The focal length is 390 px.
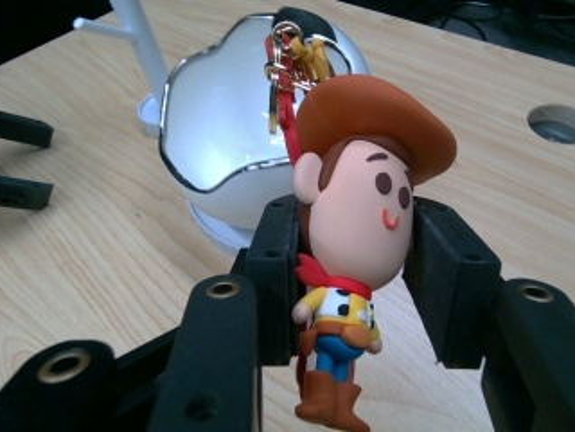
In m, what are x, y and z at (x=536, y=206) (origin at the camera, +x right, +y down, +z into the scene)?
(0.170, -0.007, 0.251)

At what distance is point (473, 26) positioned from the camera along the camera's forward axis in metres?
1.541

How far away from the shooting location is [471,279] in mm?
69

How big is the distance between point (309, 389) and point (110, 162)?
32.6 centimetres

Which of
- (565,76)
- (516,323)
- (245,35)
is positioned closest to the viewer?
(516,323)

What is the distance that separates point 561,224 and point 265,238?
0.792ft

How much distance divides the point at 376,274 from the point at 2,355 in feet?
0.864

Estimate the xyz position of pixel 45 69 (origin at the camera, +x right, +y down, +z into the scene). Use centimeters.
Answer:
(-27.2, -16.6, 46.7)

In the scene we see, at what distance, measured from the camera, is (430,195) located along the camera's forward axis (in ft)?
0.888

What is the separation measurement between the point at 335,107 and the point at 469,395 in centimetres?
17.3

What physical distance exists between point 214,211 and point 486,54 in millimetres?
318

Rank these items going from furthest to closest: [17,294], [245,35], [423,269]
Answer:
[17,294] → [245,35] → [423,269]

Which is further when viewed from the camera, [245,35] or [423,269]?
[245,35]

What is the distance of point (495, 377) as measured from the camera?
66 mm

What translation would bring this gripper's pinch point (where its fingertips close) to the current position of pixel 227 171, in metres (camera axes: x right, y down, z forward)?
(-0.061, -0.037, 0.167)

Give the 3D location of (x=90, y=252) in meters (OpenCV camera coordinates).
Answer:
(-0.138, 0.026, 0.289)

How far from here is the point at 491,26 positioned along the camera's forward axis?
4.998 feet

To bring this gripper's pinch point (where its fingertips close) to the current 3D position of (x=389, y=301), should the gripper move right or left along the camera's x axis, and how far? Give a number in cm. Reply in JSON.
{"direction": "right", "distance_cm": 4.1}

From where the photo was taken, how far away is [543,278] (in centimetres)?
21.9

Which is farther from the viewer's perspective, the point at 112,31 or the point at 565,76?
the point at 565,76

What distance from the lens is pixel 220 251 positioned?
0.271m

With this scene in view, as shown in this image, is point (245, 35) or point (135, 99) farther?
point (135, 99)

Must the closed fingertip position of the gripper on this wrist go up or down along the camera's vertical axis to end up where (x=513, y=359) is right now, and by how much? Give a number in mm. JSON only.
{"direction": "down", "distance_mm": 17}

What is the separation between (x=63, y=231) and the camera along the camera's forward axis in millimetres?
306

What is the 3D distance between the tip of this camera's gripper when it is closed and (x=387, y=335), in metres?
0.127

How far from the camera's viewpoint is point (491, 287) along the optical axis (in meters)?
0.069
